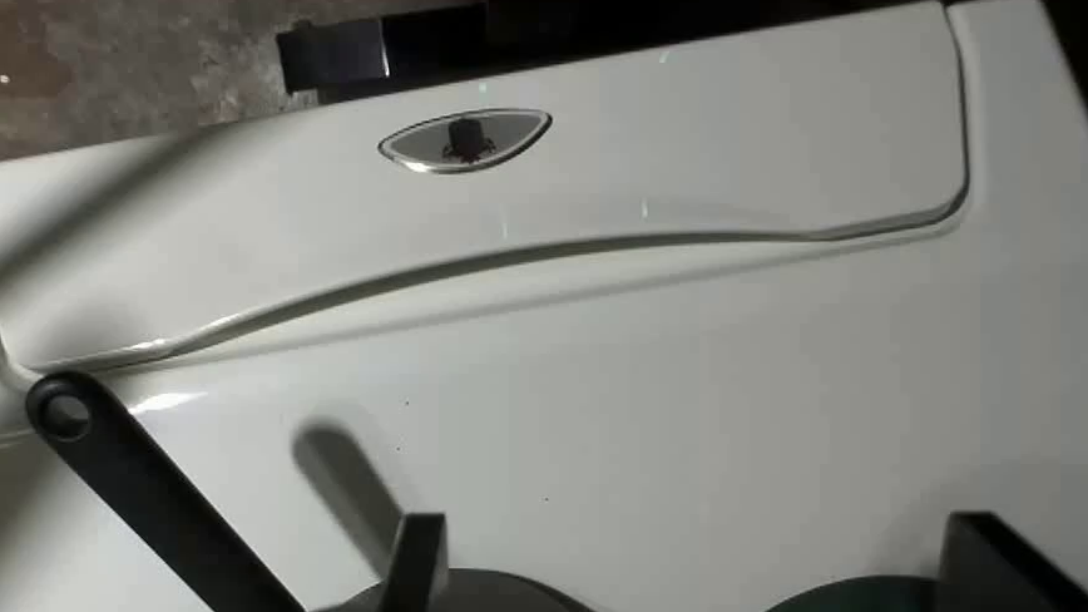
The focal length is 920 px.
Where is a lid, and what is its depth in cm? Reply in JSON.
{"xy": [265, 212], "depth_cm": 46.4}
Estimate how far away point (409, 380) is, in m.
0.471
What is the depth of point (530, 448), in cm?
48.2
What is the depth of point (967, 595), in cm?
15.1
